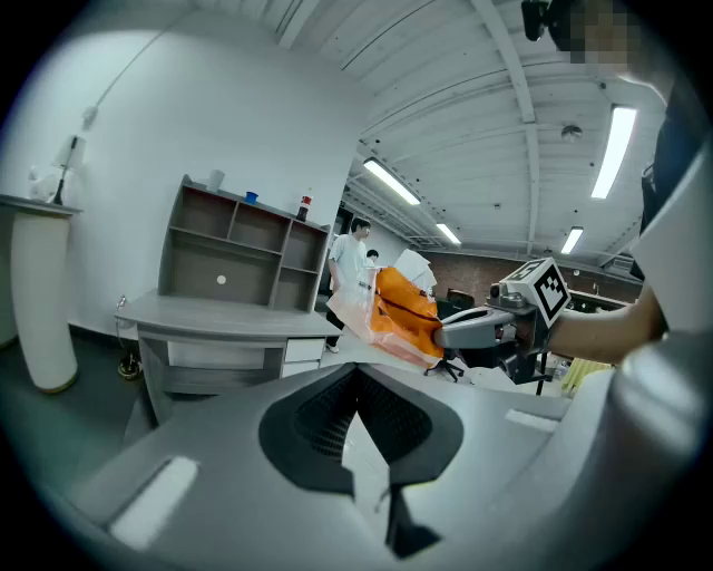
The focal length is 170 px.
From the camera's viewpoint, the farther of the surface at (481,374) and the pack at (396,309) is the surface at (481,374).
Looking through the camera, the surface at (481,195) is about eight feet away.
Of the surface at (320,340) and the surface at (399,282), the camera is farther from the surface at (320,340).
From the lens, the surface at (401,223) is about fifteen feet away.
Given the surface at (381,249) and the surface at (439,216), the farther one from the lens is the surface at (381,249).
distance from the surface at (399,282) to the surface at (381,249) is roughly sixteen feet
